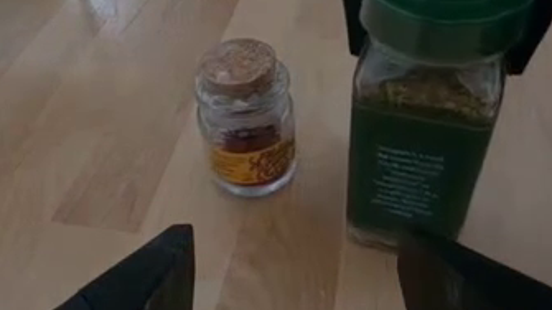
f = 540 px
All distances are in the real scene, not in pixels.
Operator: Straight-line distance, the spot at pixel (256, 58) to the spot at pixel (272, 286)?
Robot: 9.0 cm
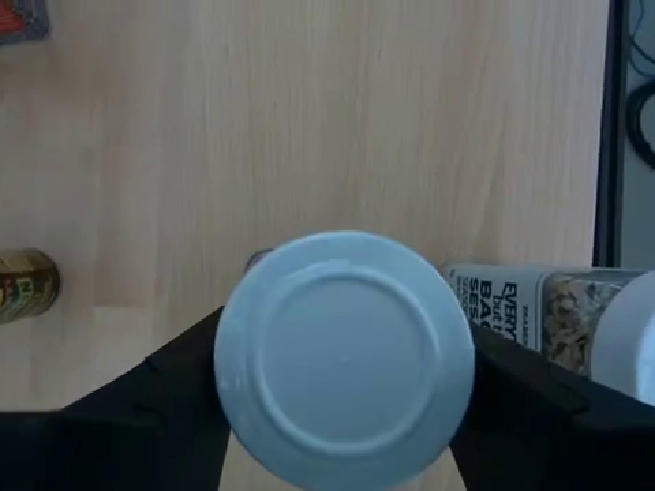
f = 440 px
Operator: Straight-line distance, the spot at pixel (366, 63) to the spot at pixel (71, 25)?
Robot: 24.7 cm
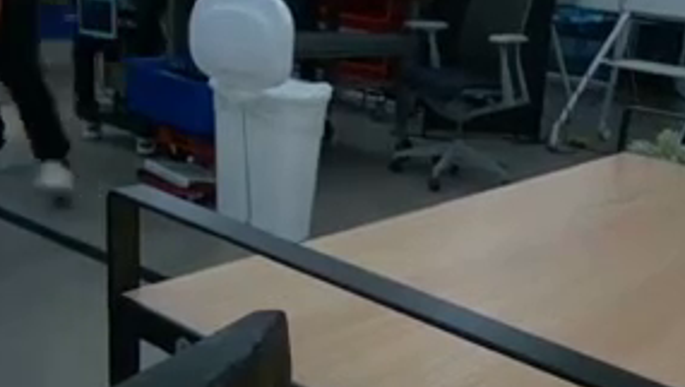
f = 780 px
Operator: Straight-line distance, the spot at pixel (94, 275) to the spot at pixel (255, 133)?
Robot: 72.3 cm
